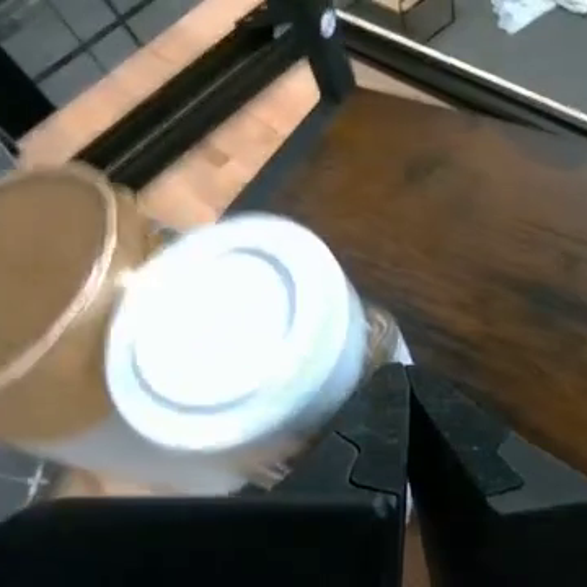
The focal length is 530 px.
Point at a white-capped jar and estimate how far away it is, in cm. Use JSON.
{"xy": [250, 341], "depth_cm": 9.1}
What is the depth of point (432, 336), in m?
0.197
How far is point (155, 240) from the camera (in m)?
0.113
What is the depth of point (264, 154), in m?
0.440
